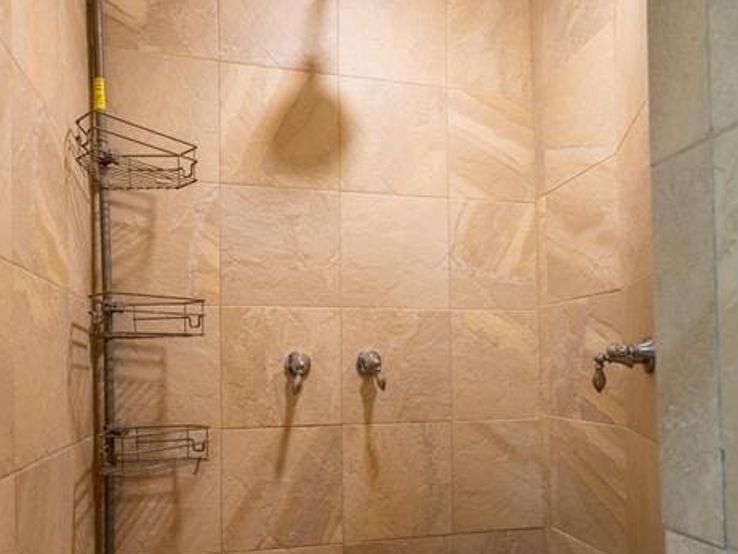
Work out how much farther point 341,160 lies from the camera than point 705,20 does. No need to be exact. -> 1.0 metres
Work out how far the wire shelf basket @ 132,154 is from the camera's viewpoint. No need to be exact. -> 1.5 metres
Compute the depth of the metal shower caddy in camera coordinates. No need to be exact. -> 1.5 metres
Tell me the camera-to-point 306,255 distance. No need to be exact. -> 1.6 metres
